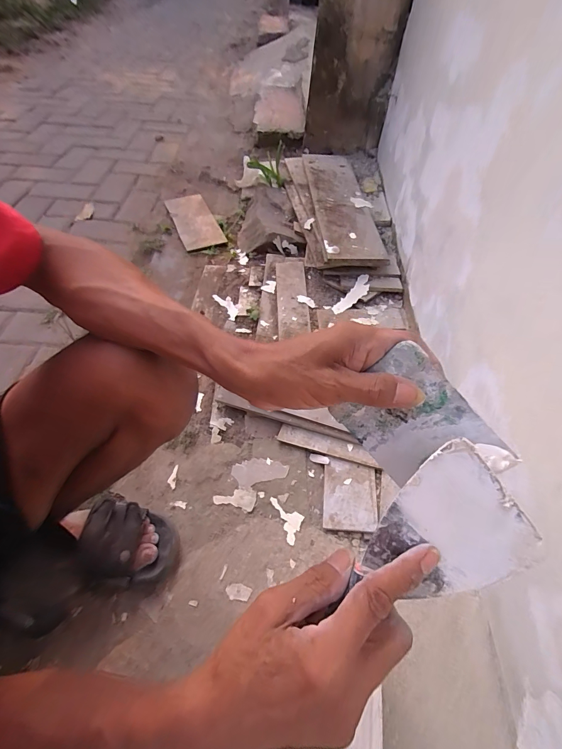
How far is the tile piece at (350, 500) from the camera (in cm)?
60.6
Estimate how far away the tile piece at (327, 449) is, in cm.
65.3
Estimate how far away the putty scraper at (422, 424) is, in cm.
24.9
